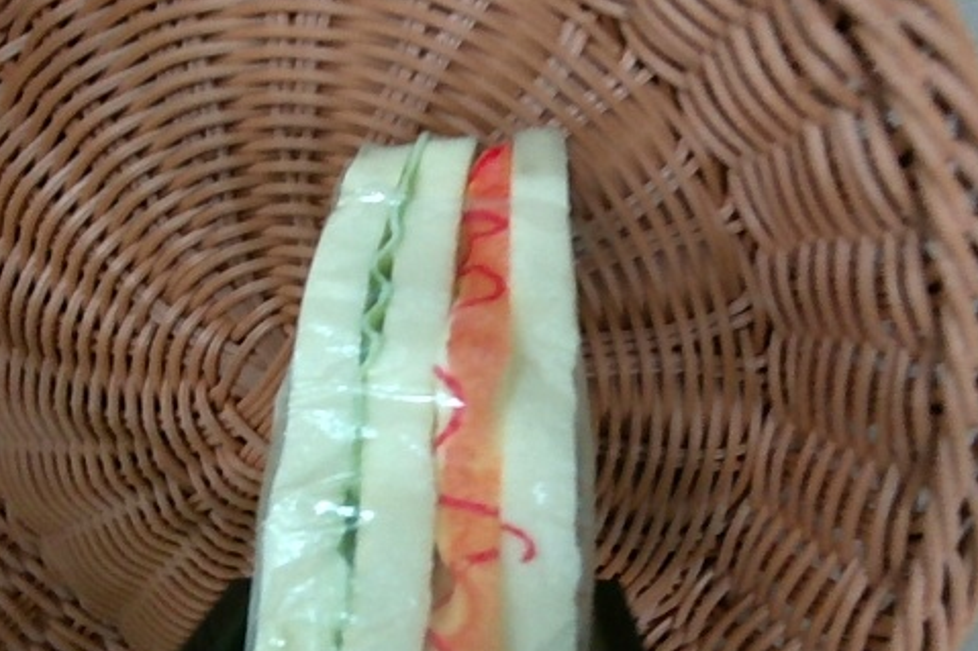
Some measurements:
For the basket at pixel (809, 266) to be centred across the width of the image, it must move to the left.
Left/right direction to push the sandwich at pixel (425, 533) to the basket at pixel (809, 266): right.
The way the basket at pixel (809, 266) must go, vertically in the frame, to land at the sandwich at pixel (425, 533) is down.
